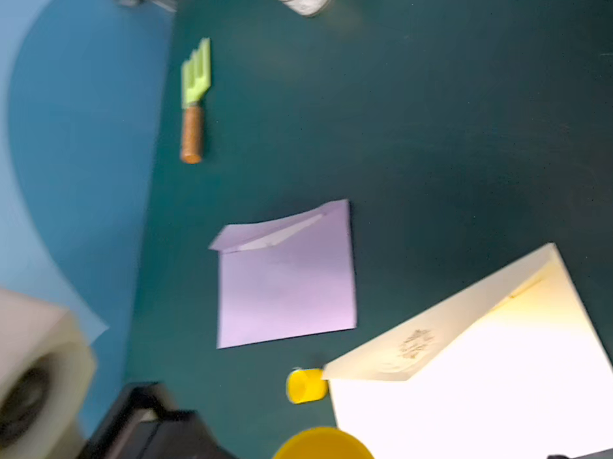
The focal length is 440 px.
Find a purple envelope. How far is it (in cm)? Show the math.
Position in the image: (285, 261)
Endpoints: (274, 220), (292, 336)
Size in the image = √((292 − 274)² + (336 − 220)²) = 117 px
Real size ≈ 11.3 cm
Distance from the camera = focal length × real size ÷ size in the image = 440 × 11.3 ÷ 117 = 42.5 cm
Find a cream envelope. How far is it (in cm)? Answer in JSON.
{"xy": [486, 386], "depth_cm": 29.4}
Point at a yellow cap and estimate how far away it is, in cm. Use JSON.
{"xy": [307, 386], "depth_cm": 38.7}
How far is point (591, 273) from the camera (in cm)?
26.2
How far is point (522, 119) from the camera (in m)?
0.305
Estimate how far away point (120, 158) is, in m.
0.700
